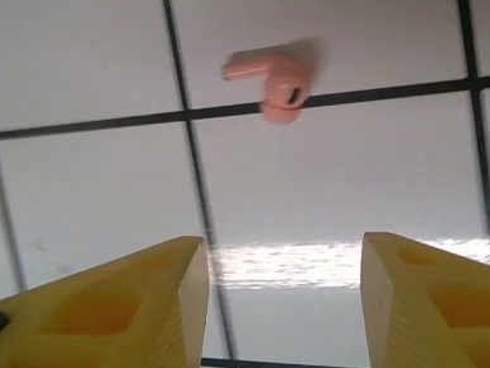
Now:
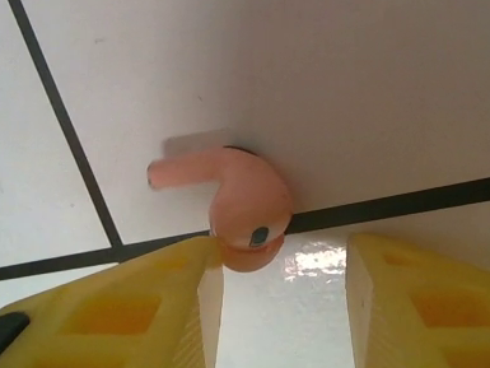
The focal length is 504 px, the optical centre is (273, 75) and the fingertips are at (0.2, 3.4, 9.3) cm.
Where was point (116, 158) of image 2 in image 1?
[204, 53]
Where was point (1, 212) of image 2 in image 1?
[100, 83]
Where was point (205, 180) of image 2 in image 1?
[263, 71]
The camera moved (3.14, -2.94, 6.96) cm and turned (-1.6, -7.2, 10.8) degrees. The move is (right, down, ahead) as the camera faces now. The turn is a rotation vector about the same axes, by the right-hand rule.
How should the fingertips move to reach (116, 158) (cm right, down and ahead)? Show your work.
In image 1: (204, 53)
Lens distortion: small
Corrected for the turn = (204, 53) rotated by (1.6, 7.2, -10.8) degrees = (263, 47)
Shift in x = 263 − 116 = 147 px
Pixels from centre = 263 − 273 = -10 px
Depth = (focal length × move right − pixels from centre × move ahead) / shift = (504 × 3.14 − (-10) × 6.96) / 147 = (1582.56 − (-69.6)) / 147 = 1652.16 / 147 = 11.2 cm
Right of the camera = (x − centre x) × depth / focal length = (116 − 273) × 11.2 / 504 = -3.5 cm
Down from the camera = (y − centre y) × depth / focal length = (158 − 75) × 11.2 / 504 = 1.8 cm
Offset = (right, down, depth) − fingertips = (-3.5, 1.8, 11.2) − (0.2, 3.4, 9.3) = (-3.7, -1.6, 1.9) cm
Would the fingertips close on that exact spot? no
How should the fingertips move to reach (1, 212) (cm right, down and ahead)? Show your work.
In image 1: (100, 83)
Lens distortion: small
Corrected for the turn = (100, 83) rotated by (1.6, 7.2, -10.8) degrees = (171, 94)
Shift in x = 171 − 1 = 170 px
Pixels from centre = 171 − 273 = -102 px
Depth = (focal length × move right − pixels from centre × move ahead) / shift = (504 × 3.14 − (-102) × 6.96) / 170 = (1582.56 − (-709.92)) / 170 = 2292.48 / 170 = 13.5 cm
Right of the camera = (x − centre x) × depth / focal length = (1 − 273) × 13.5 / 504 = -7.3 cm
Down from the camera = (y − centre y) × depth / focal length = (212 − 75) × 13.5 / 504 = 3.7 cm
Offset = (right, down, depth) − fingertips = (-7.3, 3.7, 13.5) − (0.2, 3.4, 9.3) = (-7.5, 0.3, 4.2) cm
Would the fingertips close on that exact spot? no
